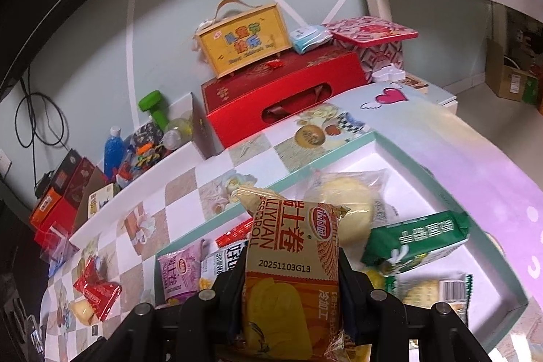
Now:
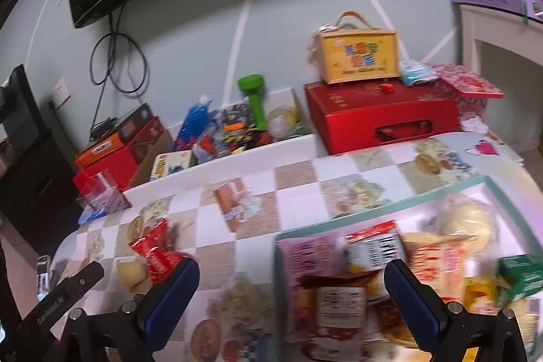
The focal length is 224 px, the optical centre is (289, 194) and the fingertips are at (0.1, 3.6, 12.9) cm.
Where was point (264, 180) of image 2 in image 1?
[157, 199]
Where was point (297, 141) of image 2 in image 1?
[179, 151]
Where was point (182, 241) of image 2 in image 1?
[110, 272]
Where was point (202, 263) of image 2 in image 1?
[124, 288]
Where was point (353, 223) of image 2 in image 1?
[217, 227]
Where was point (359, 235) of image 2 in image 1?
[226, 238]
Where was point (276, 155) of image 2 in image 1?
[166, 171]
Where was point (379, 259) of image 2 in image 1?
[223, 269]
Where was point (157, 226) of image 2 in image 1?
[88, 265]
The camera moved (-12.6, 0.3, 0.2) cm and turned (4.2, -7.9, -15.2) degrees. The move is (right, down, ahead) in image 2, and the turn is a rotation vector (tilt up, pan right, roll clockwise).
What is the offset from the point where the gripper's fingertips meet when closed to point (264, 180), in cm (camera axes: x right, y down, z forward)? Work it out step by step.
Match in image 1: (157, 199)
Lens distortion: too large to triangulate
Estimated depth ≈ 33.7 cm
Right of the camera = (x − centre x) × depth ÷ focal length = (264 − 289) × 33.7 ÷ 224 = -3.8 cm
Down from the camera = (y − centre y) × depth ÷ focal length = (180 − 194) × 33.7 ÷ 224 = -2.1 cm
From the fingertips = (right, down, depth) − fingertips = (-3.8, -2.1, 33.7) − (0.1, 3.6, 12.9) = (-3.9, -5.7, 20.8) cm
Is that point where the fingertips would close? no
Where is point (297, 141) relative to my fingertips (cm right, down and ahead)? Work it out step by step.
Match in image 1: (179, 151)
Lens distortion: too large to triangulate
Estimated depth ≈ 36.0 cm
Right of the camera ≈ 1.3 cm
Down from the camera ≈ -8.7 cm
From the fingertips = (right, down, depth) − fingertips = (1.3, -8.7, 36.0) − (0.1, 3.6, 12.9) = (1.2, -12.3, 23.1) cm
Is that point where the fingertips would close? no
